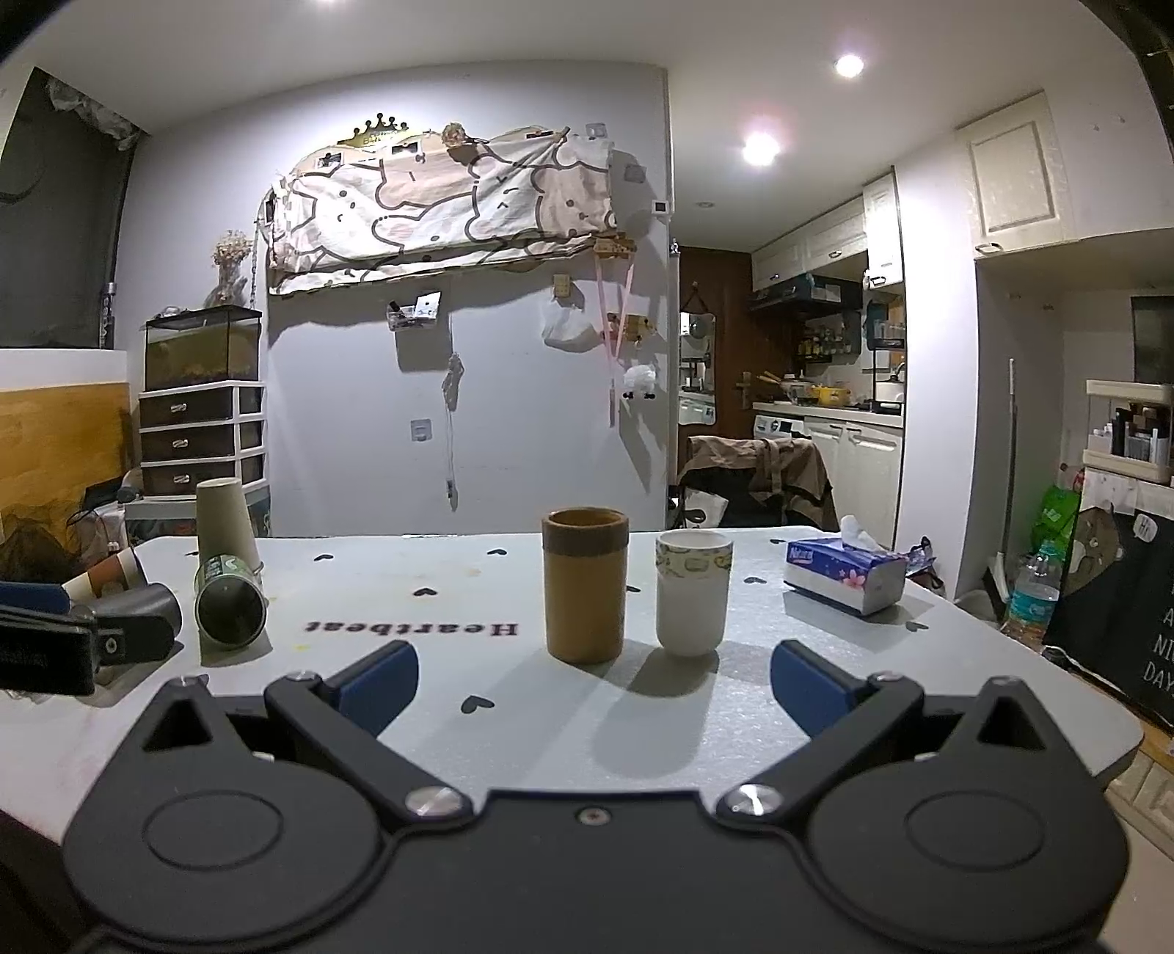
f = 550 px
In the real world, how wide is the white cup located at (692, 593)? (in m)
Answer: about 0.059 meters
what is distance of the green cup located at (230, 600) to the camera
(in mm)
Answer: about 419 millimeters
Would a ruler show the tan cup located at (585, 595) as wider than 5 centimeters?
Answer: yes
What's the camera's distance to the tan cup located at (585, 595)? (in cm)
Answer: about 42.5 centimeters
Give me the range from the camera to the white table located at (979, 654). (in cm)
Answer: about 39.9 centimeters
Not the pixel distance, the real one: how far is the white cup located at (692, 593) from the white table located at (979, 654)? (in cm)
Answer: about 28.3 centimeters
